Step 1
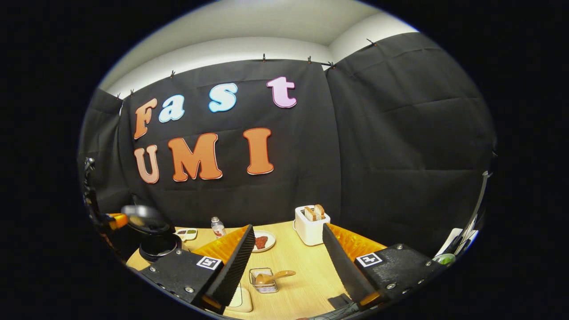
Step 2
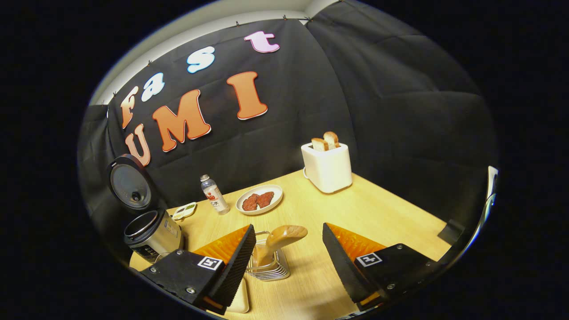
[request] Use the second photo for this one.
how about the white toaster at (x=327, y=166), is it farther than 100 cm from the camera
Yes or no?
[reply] no
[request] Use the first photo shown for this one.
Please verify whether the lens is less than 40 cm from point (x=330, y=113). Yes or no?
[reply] no
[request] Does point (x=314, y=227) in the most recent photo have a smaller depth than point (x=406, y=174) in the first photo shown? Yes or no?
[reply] yes
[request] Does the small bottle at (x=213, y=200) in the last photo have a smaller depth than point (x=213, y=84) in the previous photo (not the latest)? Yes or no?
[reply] yes
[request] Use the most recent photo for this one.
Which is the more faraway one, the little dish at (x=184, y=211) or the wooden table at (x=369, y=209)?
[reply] the little dish
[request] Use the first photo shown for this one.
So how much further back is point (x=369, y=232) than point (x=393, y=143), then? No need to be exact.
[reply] ~12 cm
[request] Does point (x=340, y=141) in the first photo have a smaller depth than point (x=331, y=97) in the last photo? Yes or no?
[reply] no
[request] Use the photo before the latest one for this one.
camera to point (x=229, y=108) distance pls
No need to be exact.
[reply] ~78 cm
